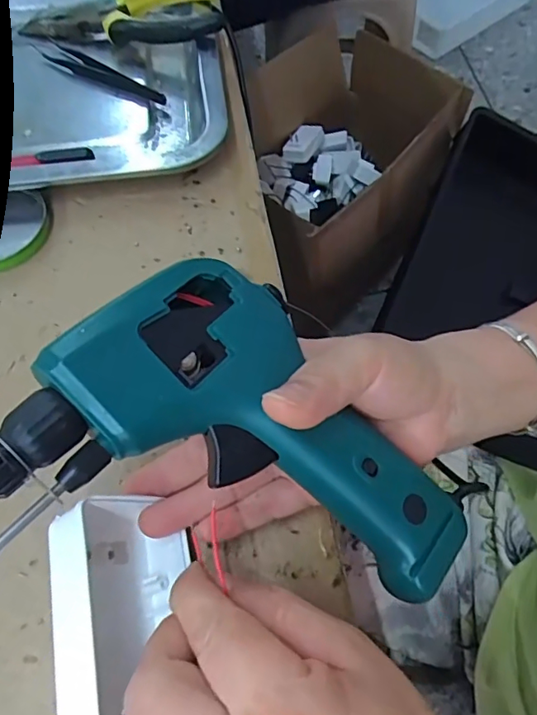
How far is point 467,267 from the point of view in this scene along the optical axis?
3.599 ft

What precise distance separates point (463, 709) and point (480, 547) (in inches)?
4.95

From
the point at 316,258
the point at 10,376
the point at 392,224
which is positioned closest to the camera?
the point at 10,376

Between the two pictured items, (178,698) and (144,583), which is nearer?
(178,698)

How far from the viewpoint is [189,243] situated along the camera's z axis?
32.7 centimetres

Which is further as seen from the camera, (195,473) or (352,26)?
(352,26)

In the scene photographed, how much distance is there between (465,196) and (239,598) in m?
1.06

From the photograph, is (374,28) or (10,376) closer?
(10,376)

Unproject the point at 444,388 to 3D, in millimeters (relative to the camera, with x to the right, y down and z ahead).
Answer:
(78, 14, 235)

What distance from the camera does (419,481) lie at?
0.733 feet

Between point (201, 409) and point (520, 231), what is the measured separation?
1.10 m

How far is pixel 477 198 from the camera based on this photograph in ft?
3.53

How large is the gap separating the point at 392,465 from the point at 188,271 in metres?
0.12

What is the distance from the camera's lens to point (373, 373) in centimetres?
21.0

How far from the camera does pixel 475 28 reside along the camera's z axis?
1673 millimetres

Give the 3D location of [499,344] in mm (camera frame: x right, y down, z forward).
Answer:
(117, -6, 269)

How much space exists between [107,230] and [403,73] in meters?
0.89

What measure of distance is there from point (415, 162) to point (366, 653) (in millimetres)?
899

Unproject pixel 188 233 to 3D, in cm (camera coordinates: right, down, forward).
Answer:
(-5.0, -7.7, 33.1)

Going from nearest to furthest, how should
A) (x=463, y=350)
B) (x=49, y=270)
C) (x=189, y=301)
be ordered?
(x=189, y=301) → (x=463, y=350) → (x=49, y=270)

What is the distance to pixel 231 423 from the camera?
20.3cm

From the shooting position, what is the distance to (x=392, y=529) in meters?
0.21

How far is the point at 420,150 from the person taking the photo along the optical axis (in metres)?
0.91
